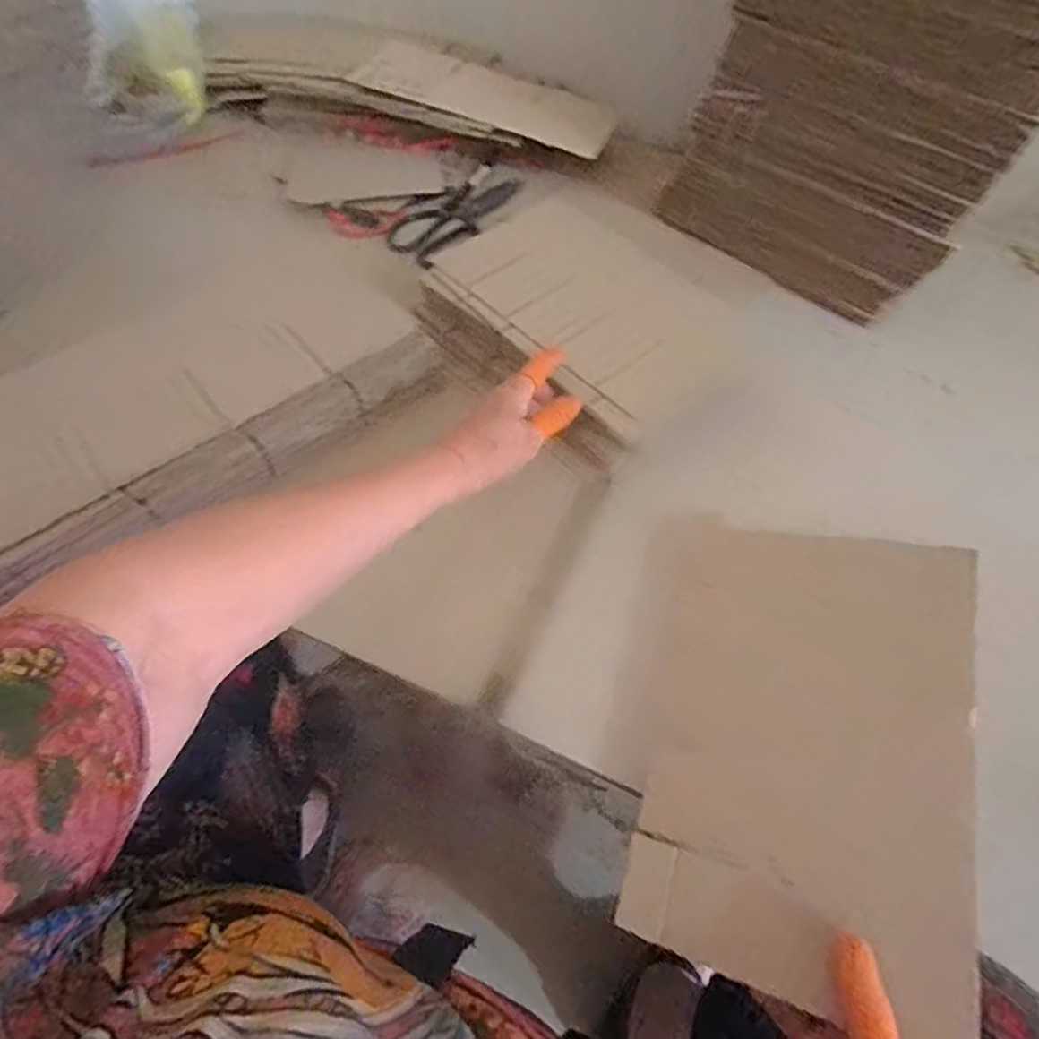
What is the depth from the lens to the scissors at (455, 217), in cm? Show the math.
Edge pixels: (398, 253), (512, 177)
True size across the view ≈ 16.7 cm
Size in the image = sqrt((512 - 398)^2 + (253 - 177)^2) = 137 px
Focal length ≈ 610 px
Depth = focal length * true size / size in the image = 610 * 16.7 / 137 = 74.4 cm
